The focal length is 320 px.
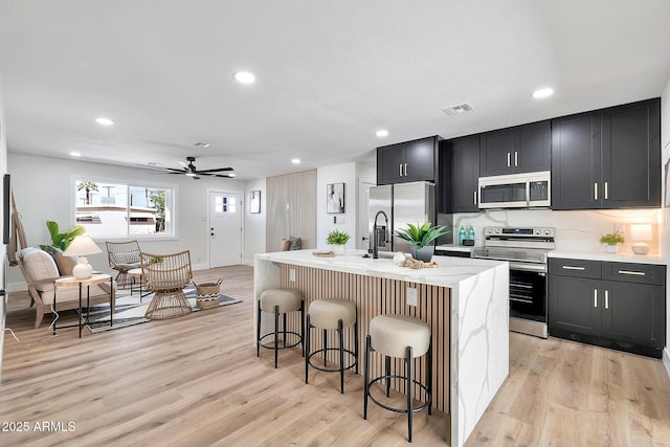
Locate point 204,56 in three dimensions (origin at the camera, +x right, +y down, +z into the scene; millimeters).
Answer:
(-913, -1173, 2246)

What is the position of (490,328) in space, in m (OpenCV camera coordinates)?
(1.05, 0.71, 2.16)

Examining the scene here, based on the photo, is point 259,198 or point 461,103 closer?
point 461,103

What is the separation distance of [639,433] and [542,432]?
0.57m

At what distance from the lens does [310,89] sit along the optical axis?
283 centimetres

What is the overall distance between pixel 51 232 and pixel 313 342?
544 centimetres

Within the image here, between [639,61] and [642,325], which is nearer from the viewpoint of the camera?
[639,61]

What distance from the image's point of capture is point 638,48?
84.4 inches

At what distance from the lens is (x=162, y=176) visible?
287 inches

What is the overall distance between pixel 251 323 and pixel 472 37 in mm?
3537

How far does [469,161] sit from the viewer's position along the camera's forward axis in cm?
431

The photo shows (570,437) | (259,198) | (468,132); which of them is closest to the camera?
(570,437)

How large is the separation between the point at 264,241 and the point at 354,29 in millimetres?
6923

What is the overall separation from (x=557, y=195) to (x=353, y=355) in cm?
291

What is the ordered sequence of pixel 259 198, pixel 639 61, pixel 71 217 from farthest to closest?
pixel 259 198 → pixel 71 217 → pixel 639 61

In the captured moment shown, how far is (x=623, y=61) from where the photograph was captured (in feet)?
7.59

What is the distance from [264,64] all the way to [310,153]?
300 cm

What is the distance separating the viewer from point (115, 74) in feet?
8.28

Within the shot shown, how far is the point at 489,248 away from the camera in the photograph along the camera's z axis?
418cm

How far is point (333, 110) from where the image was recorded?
11.0 feet

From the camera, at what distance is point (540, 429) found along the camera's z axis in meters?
1.94

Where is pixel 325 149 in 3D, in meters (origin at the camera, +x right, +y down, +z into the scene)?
(-0.16, -1.18, 5.08)

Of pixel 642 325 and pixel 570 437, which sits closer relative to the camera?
pixel 570 437
